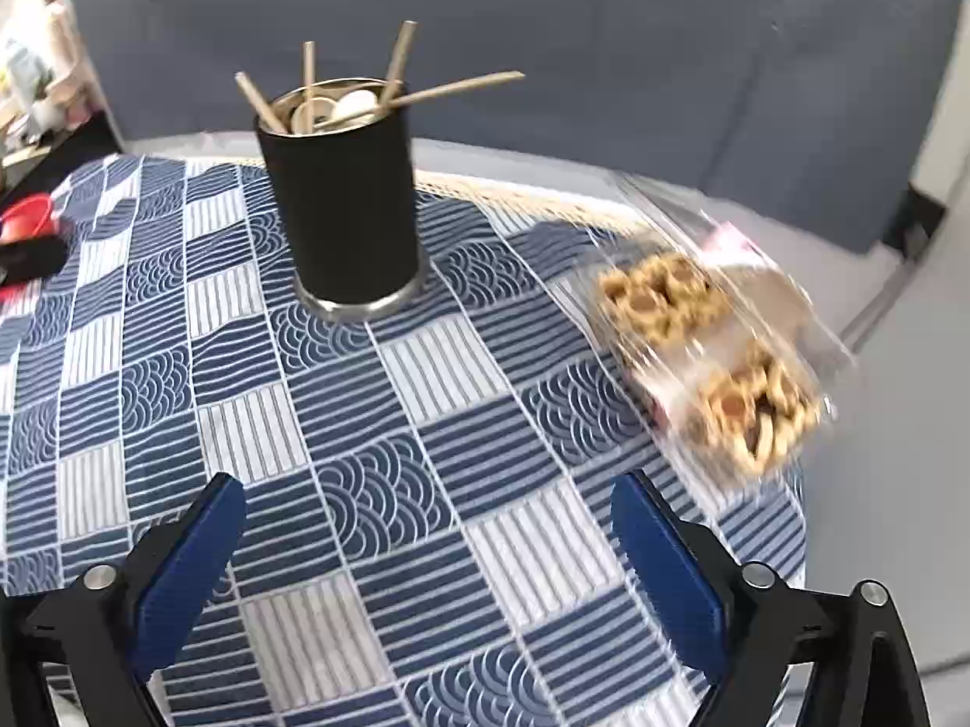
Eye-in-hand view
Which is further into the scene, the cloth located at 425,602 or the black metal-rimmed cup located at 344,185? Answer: The black metal-rimmed cup is more distant.
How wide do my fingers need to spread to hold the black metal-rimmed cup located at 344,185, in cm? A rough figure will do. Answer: Just about 9 cm.
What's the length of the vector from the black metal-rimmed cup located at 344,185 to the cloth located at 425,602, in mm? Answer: Best guess: 255 mm.
